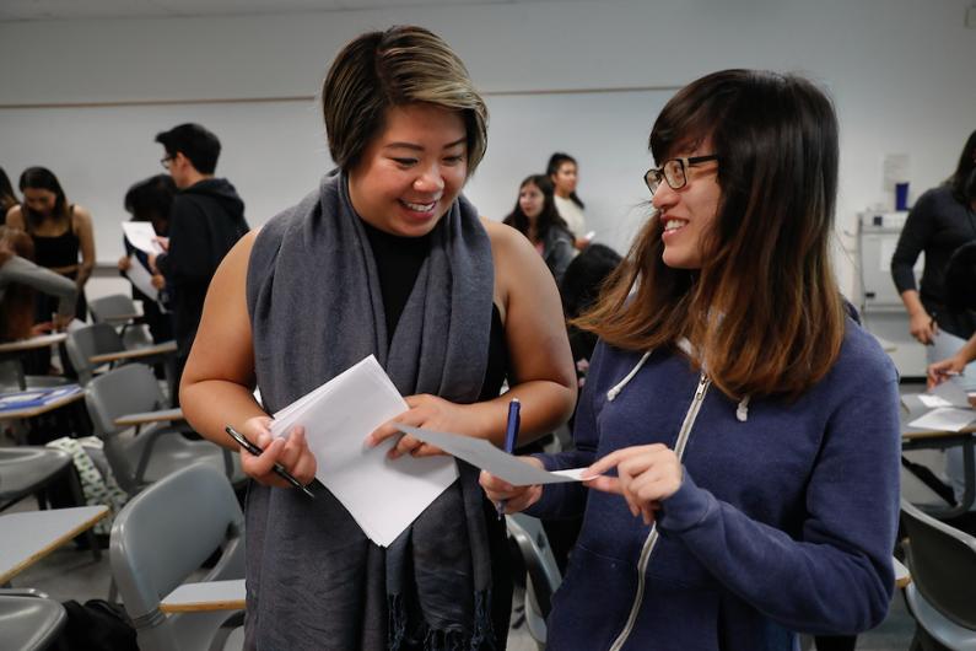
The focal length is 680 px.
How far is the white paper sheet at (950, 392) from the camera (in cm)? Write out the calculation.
Endpoints: (934, 386), (975, 408)
Real size ≈ 16.8 cm
Size in pixels = sqrt((975 - 934)^2 + (408 - 386)^2) = 47 px
Distance = focal length * real size / size in pixels = 680 * 16.8 / 47 = 243.1 cm
